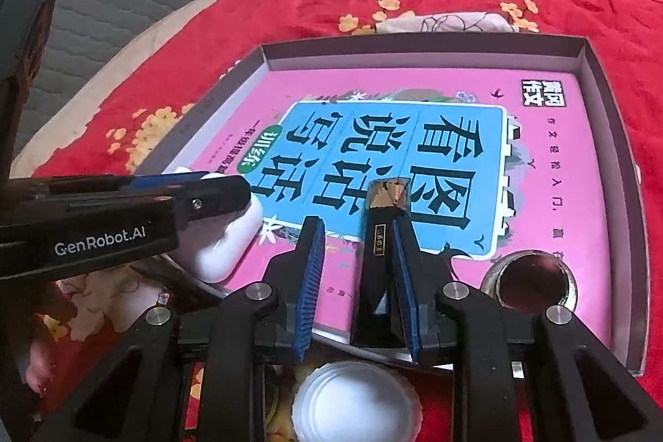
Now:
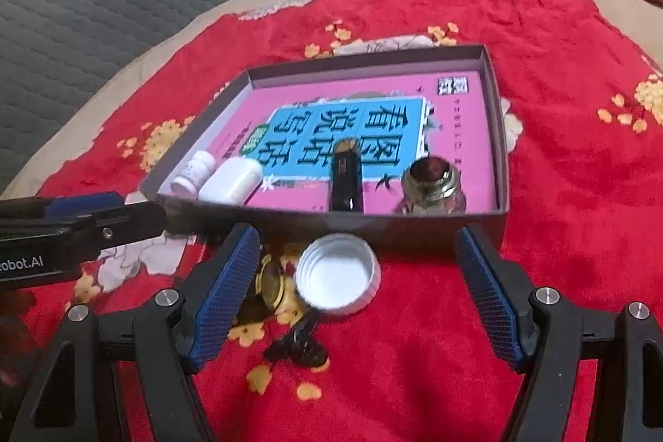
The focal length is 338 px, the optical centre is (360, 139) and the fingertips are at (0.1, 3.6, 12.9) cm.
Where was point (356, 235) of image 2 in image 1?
[390, 369]
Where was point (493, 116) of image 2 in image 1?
[610, 154]
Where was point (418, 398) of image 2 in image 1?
out of view
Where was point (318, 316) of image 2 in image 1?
out of view
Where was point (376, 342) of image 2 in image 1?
out of view
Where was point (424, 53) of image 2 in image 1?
[500, 40]
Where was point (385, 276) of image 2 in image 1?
[429, 424]
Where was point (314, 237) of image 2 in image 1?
[325, 359]
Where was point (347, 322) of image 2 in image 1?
out of view
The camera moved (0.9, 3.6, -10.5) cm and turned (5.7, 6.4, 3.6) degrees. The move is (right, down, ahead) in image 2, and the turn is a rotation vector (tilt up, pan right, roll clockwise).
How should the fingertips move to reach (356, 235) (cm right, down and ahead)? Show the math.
Match in image 1: (390, 369)
Lens distortion: too large to triangulate
Estimated depth ≈ 20.4 cm
Right of the camera ≈ -0.2 cm
Down from the camera ≈ 6.0 cm
From the fingertips = (right, down, depth) - fingertips = (-0.2, 6.0, 20.4) - (0.1, 3.6, 12.9) = (-0.3, 2.4, 7.5) cm
Would the fingertips close on that exact spot? no
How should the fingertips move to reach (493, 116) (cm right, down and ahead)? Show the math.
Match in image 1: (610, 154)
Lens distortion: too large to triangulate
Estimated depth ≈ 26.3 cm
Right of the camera ≈ 10.9 cm
Down from the camera ≈ -1.9 cm
From the fingertips = (right, down, depth) - fingertips = (10.9, -1.9, 26.3) - (0.1, 3.6, 12.9) = (10.8, -5.5, 13.4) cm
Would the fingertips close on that exact spot? no
